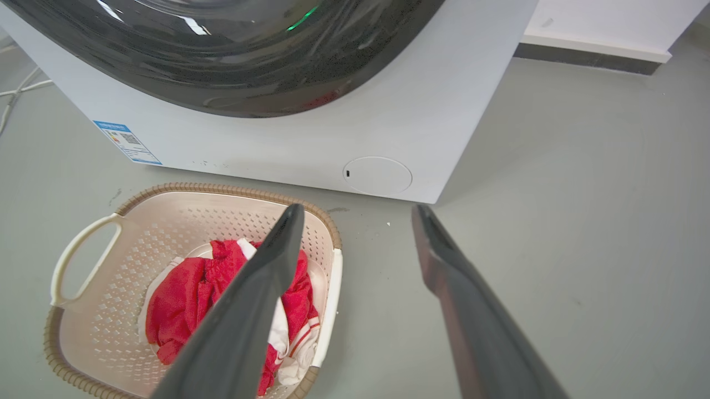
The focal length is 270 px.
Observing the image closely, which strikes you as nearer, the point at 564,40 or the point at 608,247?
the point at 608,247

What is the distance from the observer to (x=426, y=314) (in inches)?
16.46

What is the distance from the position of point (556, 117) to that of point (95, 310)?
2.998ft

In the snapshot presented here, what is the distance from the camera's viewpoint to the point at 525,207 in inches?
20.08

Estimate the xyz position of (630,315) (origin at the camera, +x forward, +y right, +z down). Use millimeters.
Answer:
(405, 427, 181)

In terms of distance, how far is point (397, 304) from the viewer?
426mm

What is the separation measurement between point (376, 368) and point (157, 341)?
309 mm

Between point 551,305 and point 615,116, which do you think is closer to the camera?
point 551,305

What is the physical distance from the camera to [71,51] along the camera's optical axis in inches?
12.20

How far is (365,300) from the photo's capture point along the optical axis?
431 mm

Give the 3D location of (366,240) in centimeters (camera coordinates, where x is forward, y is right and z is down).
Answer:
(48.6, 2.2, 7.5)

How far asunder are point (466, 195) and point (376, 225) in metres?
0.18

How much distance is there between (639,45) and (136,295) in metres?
1.18

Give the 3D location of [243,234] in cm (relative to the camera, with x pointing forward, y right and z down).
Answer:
(45.3, -18.1, 6.0)

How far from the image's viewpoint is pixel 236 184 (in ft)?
1.83

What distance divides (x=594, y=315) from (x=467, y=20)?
0.46 meters

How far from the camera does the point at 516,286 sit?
0.43 metres

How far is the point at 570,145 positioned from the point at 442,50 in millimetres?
496

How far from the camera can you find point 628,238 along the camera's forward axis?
47.0 cm

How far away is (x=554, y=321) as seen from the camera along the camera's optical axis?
1.332 feet
